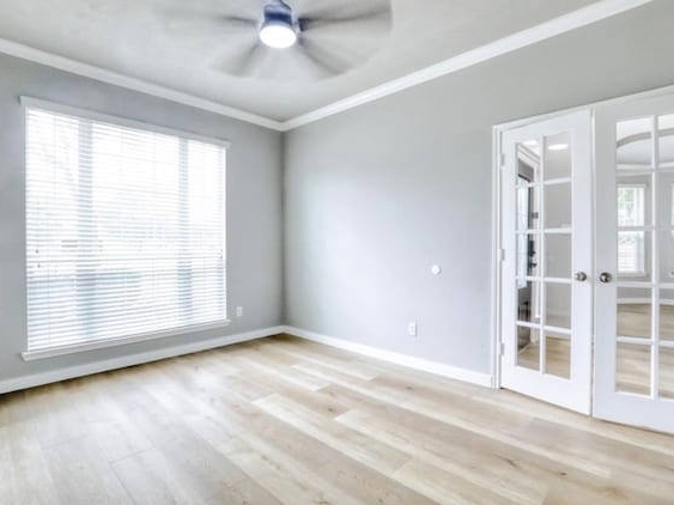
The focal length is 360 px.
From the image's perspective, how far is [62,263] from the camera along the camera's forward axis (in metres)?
3.10

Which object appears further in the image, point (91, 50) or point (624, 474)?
point (91, 50)

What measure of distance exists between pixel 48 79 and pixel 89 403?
2.69 metres

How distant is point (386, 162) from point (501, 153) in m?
1.14

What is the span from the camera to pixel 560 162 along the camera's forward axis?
261cm

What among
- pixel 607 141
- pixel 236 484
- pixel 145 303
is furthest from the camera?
pixel 145 303

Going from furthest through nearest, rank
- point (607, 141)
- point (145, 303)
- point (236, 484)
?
point (145, 303)
point (607, 141)
point (236, 484)

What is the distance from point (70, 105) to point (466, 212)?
357cm

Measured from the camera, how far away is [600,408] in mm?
2378

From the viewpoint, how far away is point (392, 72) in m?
3.30

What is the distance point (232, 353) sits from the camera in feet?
12.8

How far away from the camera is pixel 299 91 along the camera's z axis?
370 centimetres

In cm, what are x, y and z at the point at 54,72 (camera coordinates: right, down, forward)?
(-242, -154, 306)

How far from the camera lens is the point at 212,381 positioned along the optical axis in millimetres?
3125

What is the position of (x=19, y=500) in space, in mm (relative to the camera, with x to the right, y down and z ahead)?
(-1472, 1153, 1661)

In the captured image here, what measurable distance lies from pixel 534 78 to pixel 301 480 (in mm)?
3112

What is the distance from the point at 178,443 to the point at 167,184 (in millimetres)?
2595

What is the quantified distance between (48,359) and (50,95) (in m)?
2.26

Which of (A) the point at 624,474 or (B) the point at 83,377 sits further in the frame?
(B) the point at 83,377

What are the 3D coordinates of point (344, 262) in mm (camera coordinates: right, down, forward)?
(84, 117, 4125)

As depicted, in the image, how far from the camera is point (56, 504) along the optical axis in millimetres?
1642

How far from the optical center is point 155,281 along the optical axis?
12.1 feet

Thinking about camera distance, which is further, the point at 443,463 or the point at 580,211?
the point at 580,211
